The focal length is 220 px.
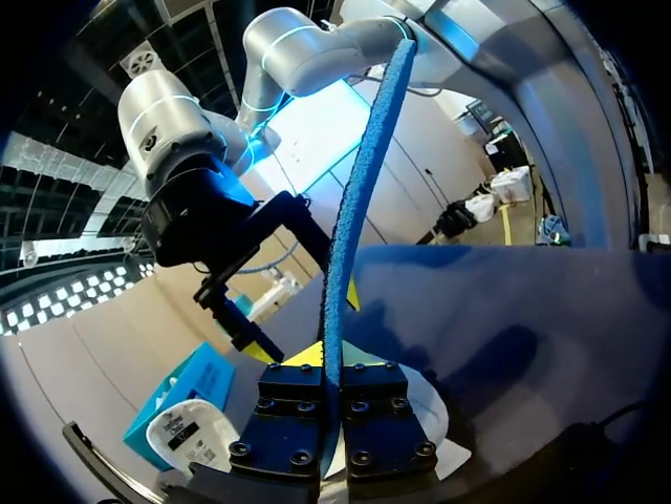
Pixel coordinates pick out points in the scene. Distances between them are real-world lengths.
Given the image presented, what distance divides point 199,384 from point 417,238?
2.262 meters

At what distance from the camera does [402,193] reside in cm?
213.2

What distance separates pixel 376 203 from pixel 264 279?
55.95 inches

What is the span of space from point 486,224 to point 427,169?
884 millimetres

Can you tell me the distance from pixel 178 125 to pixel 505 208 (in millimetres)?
2378

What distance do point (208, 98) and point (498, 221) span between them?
5.332 m

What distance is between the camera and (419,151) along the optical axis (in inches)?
83.04

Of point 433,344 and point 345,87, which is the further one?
point 345,87

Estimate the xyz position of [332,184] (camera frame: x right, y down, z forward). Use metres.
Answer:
(-0.010, -0.685, 2.015)

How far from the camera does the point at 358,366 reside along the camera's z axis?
0.082 metres

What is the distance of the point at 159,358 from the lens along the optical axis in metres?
1.595

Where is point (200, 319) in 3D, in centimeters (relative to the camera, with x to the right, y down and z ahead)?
(-169.3, 79.5, 237.6)

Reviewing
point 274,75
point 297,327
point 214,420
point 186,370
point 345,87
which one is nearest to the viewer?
point 214,420

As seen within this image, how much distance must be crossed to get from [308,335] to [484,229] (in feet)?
6.296

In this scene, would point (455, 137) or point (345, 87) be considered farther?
point (455, 137)

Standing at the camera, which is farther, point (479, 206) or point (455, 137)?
point (455, 137)

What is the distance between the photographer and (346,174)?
2.002 meters

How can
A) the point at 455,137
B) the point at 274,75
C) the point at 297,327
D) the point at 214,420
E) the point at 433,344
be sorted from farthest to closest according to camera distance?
the point at 455,137 > the point at 297,327 > the point at 274,75 > the point at 433,344 > the point at 214,420

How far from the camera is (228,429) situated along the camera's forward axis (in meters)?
0.121

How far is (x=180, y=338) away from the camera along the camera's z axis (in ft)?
6.707

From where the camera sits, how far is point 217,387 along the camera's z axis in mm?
465

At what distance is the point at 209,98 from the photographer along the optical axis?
3193 mm

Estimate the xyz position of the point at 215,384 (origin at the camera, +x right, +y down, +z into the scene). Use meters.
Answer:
(-0.323, 0.347, 0.468)
